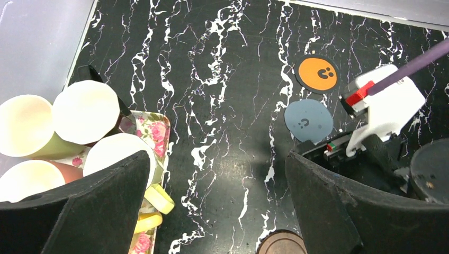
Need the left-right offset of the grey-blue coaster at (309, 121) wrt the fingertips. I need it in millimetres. 164 mm right
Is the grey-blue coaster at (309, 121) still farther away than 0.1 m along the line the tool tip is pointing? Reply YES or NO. YES
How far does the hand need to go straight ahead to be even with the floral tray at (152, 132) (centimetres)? 16.6 cm
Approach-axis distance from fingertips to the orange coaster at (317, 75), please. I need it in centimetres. 27.7 cm
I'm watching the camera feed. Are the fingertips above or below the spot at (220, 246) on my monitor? above
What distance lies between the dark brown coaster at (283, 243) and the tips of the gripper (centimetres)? 28.5 cm
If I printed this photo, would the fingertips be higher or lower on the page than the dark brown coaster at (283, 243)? higher
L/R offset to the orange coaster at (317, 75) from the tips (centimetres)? 18.8 cm right
